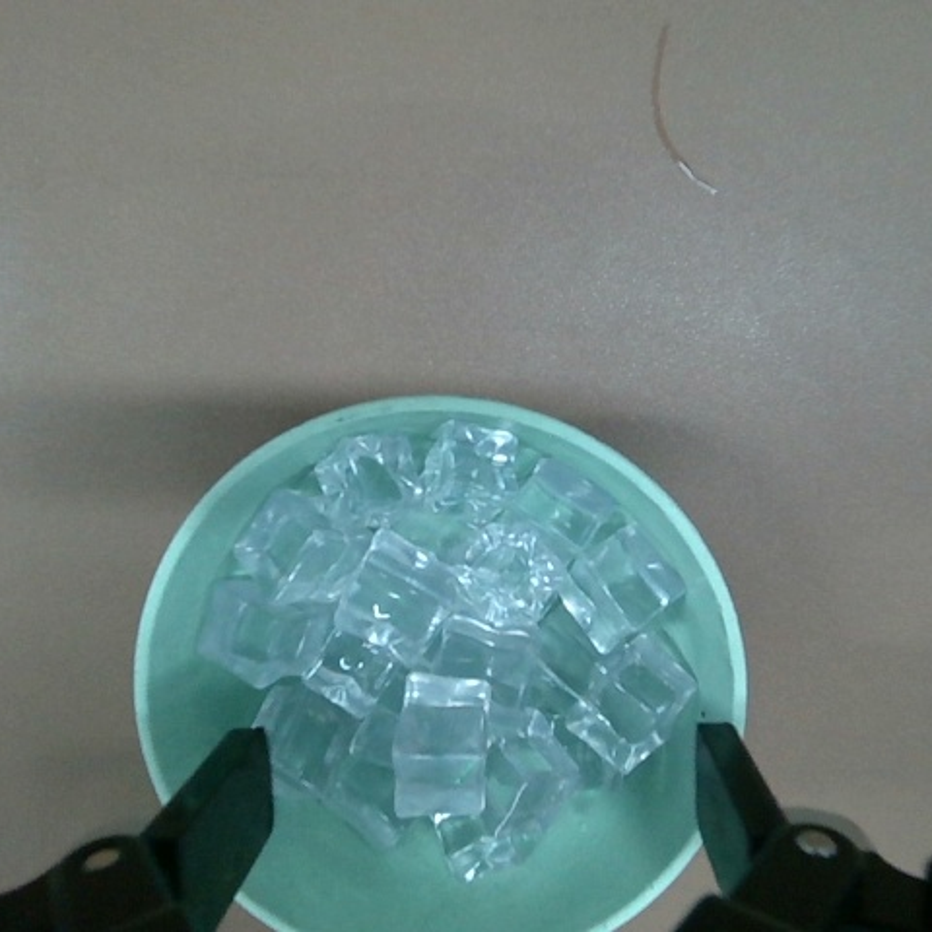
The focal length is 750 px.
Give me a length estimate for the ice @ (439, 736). Approximately 1.4 inches
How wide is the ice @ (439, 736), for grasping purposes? Approximately 0.9 inches
